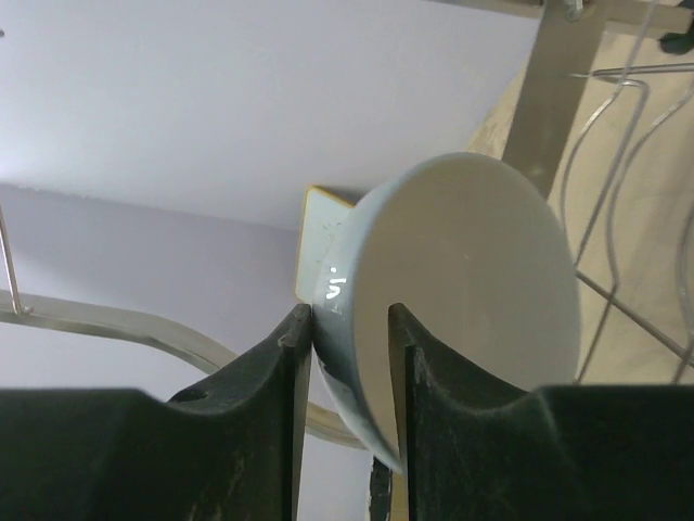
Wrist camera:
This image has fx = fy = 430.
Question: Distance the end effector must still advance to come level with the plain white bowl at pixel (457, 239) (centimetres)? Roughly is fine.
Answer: Approx. 3 centimetres.

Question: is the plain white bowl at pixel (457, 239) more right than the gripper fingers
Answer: Yes

